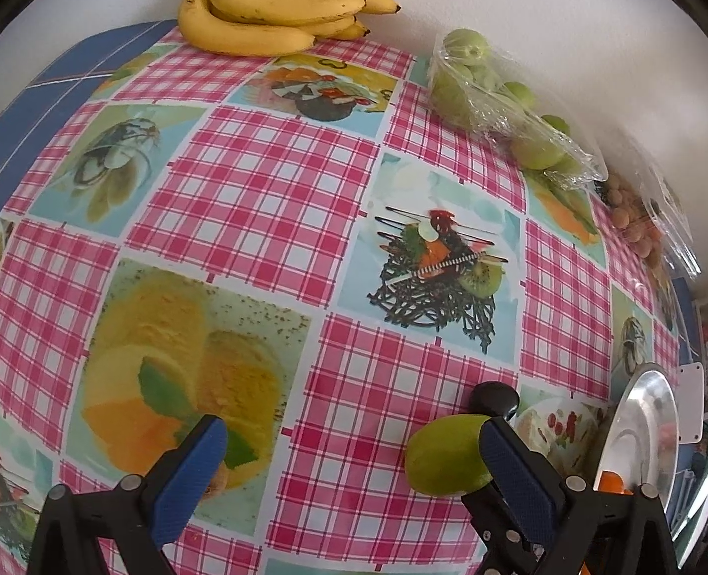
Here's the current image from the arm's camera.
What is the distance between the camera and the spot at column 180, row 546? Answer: approx. 8.9 centimeters
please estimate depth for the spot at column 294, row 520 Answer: approx. 11.0 centimeters
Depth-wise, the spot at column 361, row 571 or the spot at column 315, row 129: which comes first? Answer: the spot at column 361, row 571
